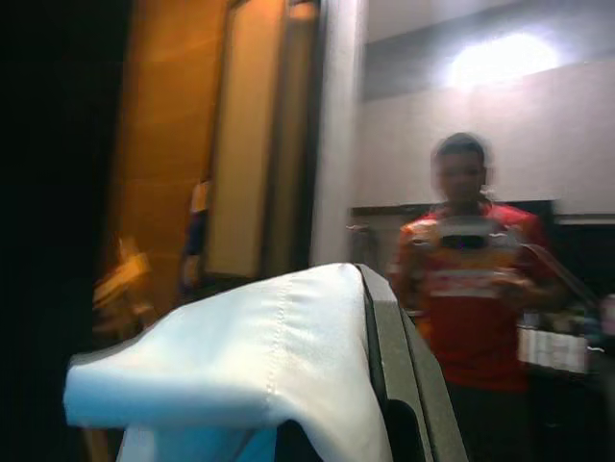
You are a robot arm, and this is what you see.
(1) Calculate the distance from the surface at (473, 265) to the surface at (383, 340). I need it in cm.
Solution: ~114.4 centimetres.
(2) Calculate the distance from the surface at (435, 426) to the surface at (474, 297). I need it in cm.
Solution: ~114.3 centimetres.
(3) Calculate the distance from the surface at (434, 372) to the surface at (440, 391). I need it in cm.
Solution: ~0.4 centimetres.
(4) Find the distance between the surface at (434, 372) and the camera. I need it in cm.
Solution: ~7.7 centimetres.
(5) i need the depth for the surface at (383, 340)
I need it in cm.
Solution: ~7.7 centimetres.
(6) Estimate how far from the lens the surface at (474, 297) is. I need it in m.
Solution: ~1.105 metres.
